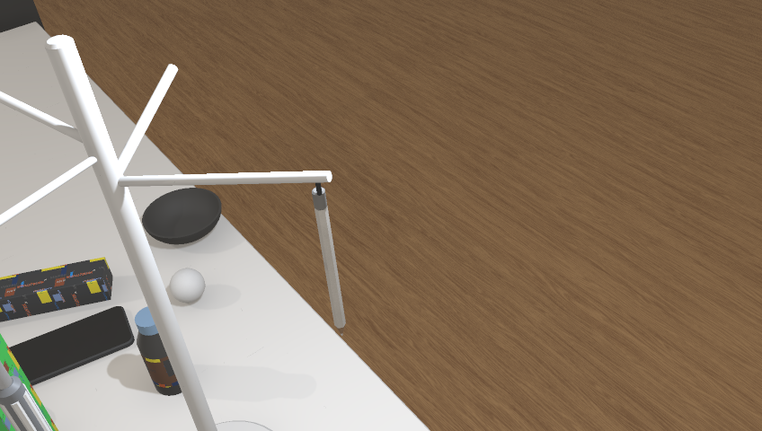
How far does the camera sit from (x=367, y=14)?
10.383 ft

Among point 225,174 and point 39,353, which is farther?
point 39,353

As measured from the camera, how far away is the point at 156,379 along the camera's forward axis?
809mm

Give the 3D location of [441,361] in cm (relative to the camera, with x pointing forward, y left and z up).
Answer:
(172.2, -13.9, -33.5)

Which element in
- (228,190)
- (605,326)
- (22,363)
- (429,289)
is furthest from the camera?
(228,190)

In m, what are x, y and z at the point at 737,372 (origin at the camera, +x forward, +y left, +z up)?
(1.637, -0.777, -0.342)

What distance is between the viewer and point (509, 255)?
197.4 centimetres

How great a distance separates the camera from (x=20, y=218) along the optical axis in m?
1.093

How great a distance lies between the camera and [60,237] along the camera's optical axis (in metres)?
1.052

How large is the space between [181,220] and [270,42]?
83.03 inches

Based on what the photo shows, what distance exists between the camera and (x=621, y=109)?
8.094 feet

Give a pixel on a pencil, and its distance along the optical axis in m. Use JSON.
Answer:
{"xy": [329, 259], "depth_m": 0.476}

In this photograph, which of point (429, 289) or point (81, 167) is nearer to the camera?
point (81, 167)

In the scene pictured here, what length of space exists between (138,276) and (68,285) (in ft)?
1.416

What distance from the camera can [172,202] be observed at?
1.063 meters

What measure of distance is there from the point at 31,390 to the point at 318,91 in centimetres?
206.9

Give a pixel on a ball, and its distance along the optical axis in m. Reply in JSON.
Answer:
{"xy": [187, 285], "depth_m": 0.906}

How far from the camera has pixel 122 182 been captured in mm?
491

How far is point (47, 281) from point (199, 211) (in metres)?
0.224
